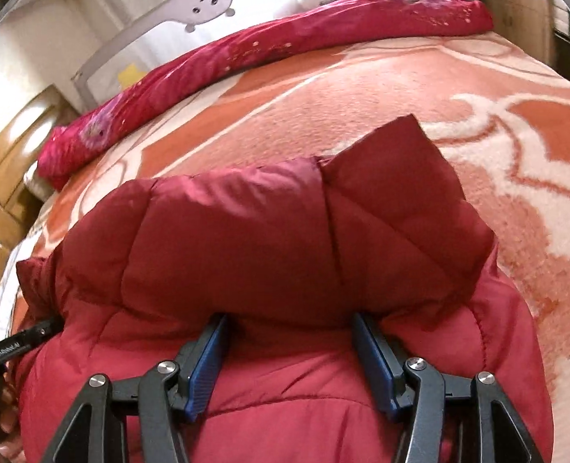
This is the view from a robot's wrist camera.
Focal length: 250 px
> depth from camera for the spot at pixel x=407, y=228
a: 2.2 inches b: 1.2 inches c: 3.9 inches d: 7.1 inches
c
> What's the depth of the spot at pixel x=430, y=320 in this frame?
a: 4.0 inches b: 7.8 inches
a
> Find the difference in distance from the camera, the spot at pixel x=113, y=160 versus the spot at pixel x=303, y=265.
a: 17.9 inches b: 28.6 inches
a
> Compute the depth of the spot at pixel x=437, y=155 in camera coordinates.
a: 3.6 inches b: 2.1 inches
a
> Camera-to-spot at pixel x=310, y=293 range?
a: 4.4 inches b: 8.3 inches
a
> Would you say the spot at pixel x=412, y=231 sits under 9 inches away from the camera?
a: No b: Yes
b
